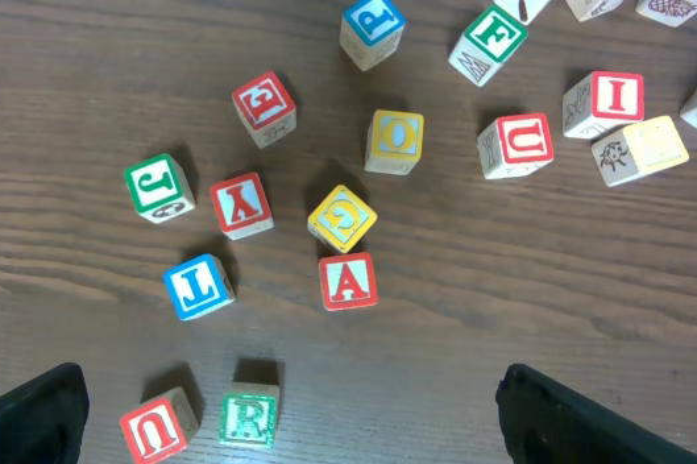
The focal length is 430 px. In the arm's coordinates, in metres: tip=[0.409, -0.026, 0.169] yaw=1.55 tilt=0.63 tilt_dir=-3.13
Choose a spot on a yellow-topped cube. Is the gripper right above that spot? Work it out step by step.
Yellow-topped cube: at (343, 218)
Spot straight below the gripper: (292, 341)
Error right in the picture ≈ 0.030 m
Error up in the picture ≈ 0.072 m
Picture right, in the arm's axes = (cos(yaw), sin(yaw)) = (cos(1.55), sin(1.55)) = (0.021, 1.000)
Picture up, in the arm's axes = (-sin(yaw), cos(yaw)) = (-1.000, 0.021)
Move = error right × picture right + error up × picture up = 0.030 × (0.021, 1.000) + 0.072 × (-1.000, 0.021) = (-0.071, 0.032) m
Goal = tip + move = (0.409, -0.026) + (-0.071, 0.032) = (0.338, 0.006) m
Length of the move = √((-0.071)² + 0.032²) = 0.078 m
Lined up (within 0.02 m)? 0.078 ≥ 0.02, so no
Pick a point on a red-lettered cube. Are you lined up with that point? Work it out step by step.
Red-lettered cube: at (243, 212)
Spot straight below the gripper: (292, 341)
Error right in the picture ≈ -0.029 m
Error up in the picture ≈ 0.074 m
Picture right, in the arm's axes = (cos(yaw), sin(yaw)) = (cos(1.55), sin(1.55)) = (0.021, 1.000)
Picture up, in the arm's axes = (-sin(yaw), cos(yaw)) = (-1.000, 0.021)
Move = error right × picture right + error up × picture up = -0.029 × (0.021, 1.000) + 0.074 × (-1.000, 0.021) = (-0.075, -0.027) m
Goal = tip + move = (0.409, -0.026) + (-0.075, -0.027) = (0.334, -0.053) m
Length of the move = √((-0.075)² + (-0.027)²) = 0.080 m
Lined up (within 0.02 m)? 0.080 ≥ 0.02, so no
